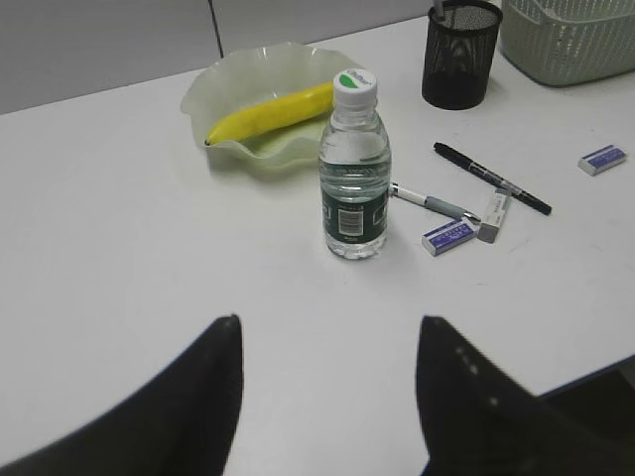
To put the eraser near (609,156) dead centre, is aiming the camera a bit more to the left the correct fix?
no
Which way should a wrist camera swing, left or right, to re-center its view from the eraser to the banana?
left
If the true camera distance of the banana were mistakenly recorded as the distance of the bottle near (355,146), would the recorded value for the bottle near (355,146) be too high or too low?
too high
